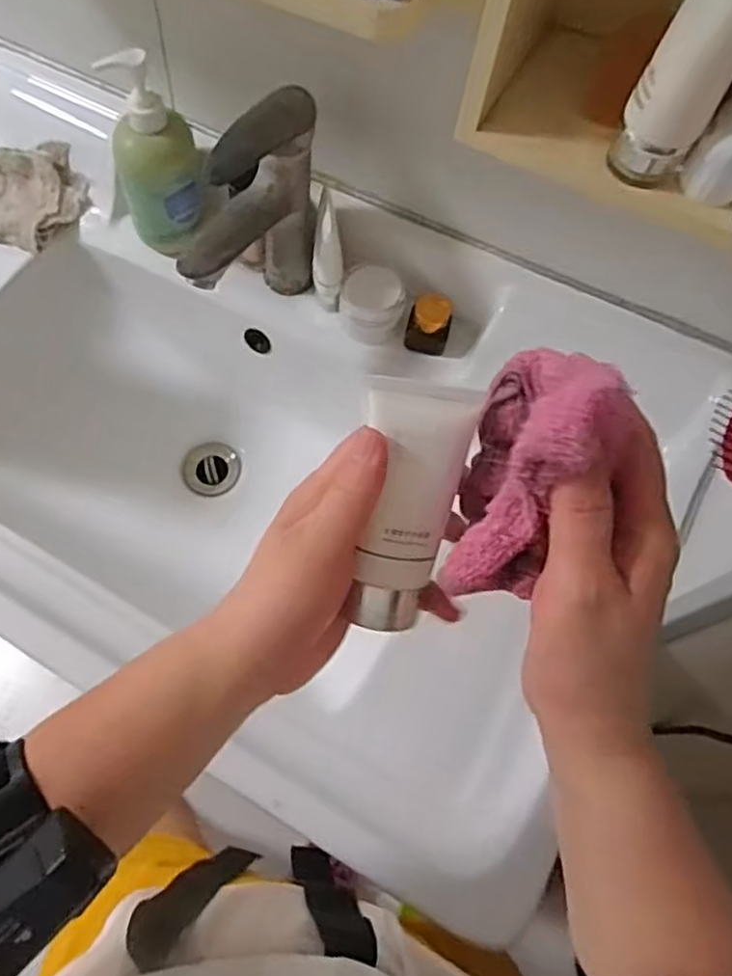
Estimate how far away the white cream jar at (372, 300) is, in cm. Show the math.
Edges: (372, 264), (372, 345)
Real size ≈ 7.2 cm
Size in the image = 345 - 264 = 81 px
Focal length ≈ 700 px
Distance from the camera = focal length · real size / size in the image = 700 · 7.2 / 81 = 62.2 cm
